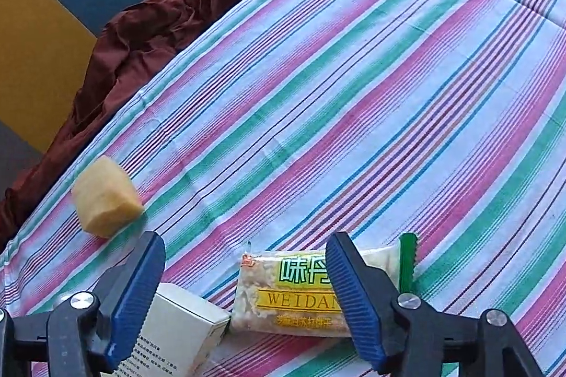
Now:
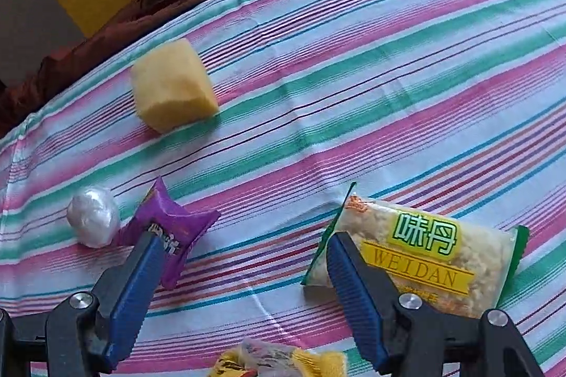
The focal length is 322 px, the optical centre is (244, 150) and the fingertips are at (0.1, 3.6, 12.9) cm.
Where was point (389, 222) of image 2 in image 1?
[274, 269]
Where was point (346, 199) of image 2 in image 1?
[242, 258]
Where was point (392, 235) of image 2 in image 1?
[279, 279]
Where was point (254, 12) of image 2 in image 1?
[156, 111]
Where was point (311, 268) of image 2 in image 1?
[230, 320]
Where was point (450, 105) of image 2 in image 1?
[323, 144]
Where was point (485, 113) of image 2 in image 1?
[357, 139]
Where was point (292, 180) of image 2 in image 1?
[207, 252]
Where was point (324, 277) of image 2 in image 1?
[241, 323]
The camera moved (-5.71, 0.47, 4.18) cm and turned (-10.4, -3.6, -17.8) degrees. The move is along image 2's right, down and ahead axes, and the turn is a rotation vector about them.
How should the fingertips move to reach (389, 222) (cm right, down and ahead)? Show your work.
In image 1: (274, 269)
Lens distortion: too large to triangulate
Estimated depth ≈ 14.0 cm
Right of the camera ≈ 6.9 cm
Down from the camera ≈ 3.4 cm
From the fingertips = (right, down, depth) − fingertips = (6.9, 3.4, 14.0) − (0.1, 3.6, 12.9) = (6.8, -0.2, 1.1) cm
Between the fingers? no
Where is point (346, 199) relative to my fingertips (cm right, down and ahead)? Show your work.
In image 1: (242, 258)
Lens distortion: small
Corrected for the turn = (242, 258) rotated by (10.4, 3.6, 17.8) degrees = (239, 194)
Disparity in x = 239 − 346 = -107 px
Pixels from centre = 239 − 244 = -5 px
Depth = (focal length × move right − pixels from centre × move ahead) / disparity = (322 × (-5.71) − (-5) × 4.18) / (-107) = (-1838.62 − (-20.9)) / (-107) = -1817.72 / (-107) = 17.0 cm
Right of the camera ≈ 5.6 cm
Down from the camera ≈ 2.7 cm
From the fingertips = (right, down, depth) − fingertips = (5.6, 2.7, 17.0) − (0.1, 3.6, 12.9) = (5.5, -0.9, 4.1) cm
Between the fingers? no
